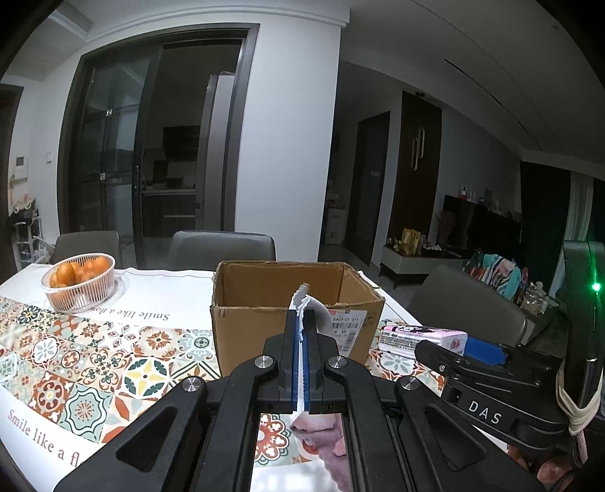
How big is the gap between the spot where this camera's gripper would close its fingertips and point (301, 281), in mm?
294

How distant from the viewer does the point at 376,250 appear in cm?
284.6

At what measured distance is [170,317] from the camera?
44.4 centimetres

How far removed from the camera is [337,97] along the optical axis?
113.67 inches

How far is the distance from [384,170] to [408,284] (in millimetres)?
1429

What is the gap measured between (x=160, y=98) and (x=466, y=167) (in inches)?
183.56

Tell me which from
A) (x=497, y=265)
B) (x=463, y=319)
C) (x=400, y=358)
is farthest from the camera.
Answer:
(x=497, y=265)

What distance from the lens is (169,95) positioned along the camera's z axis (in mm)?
2504

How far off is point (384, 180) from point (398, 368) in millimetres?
2681

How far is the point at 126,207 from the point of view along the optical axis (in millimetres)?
1335

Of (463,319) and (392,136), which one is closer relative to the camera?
(463,319)

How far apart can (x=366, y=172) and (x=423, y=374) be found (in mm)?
3214

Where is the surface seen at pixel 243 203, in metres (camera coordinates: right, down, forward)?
(-0.357, -0.340, 1.419)

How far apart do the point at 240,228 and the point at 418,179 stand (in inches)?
84.60

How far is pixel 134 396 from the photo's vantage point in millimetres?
236

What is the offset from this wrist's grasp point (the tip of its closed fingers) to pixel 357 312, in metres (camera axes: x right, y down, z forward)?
(0.078, 0.038, 0.168)

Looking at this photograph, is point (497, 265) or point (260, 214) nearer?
point (497, 265)

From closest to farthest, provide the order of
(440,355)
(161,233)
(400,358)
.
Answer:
(440,355), (400,358), (161,233)

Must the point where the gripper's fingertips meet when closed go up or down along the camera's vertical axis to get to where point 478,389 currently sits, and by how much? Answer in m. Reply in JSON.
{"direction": "down", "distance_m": 0.032}

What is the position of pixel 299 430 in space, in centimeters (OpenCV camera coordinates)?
(0.0, 22.1, 23.7)

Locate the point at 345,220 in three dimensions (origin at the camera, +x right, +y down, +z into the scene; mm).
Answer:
(746, -594, 3695)

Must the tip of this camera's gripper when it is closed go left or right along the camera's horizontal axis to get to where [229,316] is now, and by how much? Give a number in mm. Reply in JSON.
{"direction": "left", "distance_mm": 82}

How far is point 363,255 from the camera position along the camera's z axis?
320.9 centimetres

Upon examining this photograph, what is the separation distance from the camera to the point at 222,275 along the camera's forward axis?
0.377 m

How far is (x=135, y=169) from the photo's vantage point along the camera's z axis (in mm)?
1234

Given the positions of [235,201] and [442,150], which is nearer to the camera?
[235,201]

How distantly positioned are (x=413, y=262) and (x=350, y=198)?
1.662 m
